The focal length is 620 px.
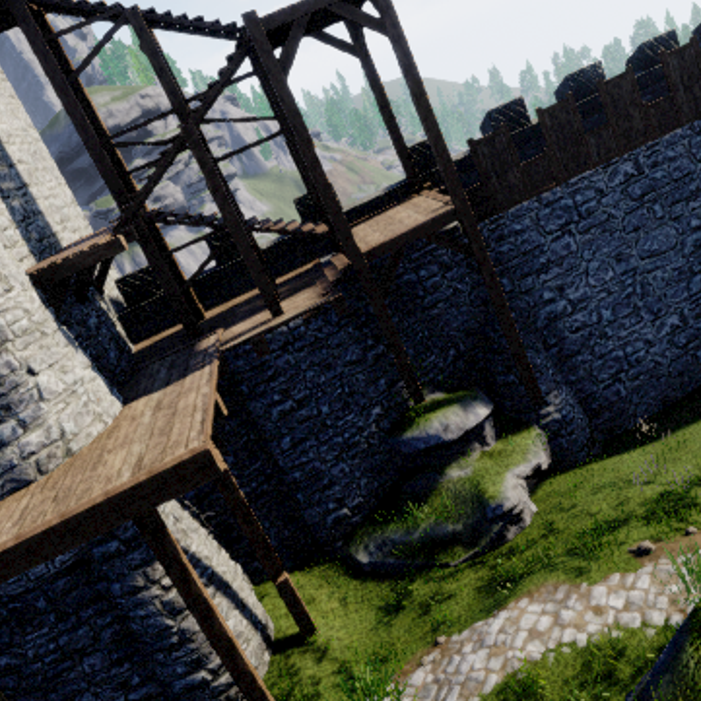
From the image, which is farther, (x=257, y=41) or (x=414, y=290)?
(x=414, y=290)

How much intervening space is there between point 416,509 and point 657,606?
6.19 metres

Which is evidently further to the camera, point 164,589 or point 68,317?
point 68,317

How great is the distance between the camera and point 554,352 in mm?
18209

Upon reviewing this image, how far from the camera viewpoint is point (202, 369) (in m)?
14.2

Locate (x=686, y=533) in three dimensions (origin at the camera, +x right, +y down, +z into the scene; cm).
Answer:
(664, 349, 1256)

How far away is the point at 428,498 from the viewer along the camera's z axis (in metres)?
16.2

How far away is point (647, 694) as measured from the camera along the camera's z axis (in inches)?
237

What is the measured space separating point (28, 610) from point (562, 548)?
10913mm

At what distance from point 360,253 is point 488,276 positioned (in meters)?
3.44

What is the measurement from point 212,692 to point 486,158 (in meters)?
13.6

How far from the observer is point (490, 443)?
16.8 m

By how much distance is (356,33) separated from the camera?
55.2 feet

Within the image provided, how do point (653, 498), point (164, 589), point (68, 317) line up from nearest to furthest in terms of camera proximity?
point (164, 589)
point (653, 498)
point (68, 317)

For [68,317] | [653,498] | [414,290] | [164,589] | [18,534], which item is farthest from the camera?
[414,290]

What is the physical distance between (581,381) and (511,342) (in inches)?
142

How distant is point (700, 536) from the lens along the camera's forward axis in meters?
12.2

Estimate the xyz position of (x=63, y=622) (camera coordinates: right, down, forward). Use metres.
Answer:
(-5.59, 5.19, 13.33)

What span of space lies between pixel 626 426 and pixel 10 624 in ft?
54.7

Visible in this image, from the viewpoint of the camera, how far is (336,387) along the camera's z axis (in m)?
16.1

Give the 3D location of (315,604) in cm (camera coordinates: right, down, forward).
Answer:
(-76, 572, 1537)

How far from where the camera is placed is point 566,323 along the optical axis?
1797 cm

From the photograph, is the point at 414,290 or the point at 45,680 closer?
the point at 45,680
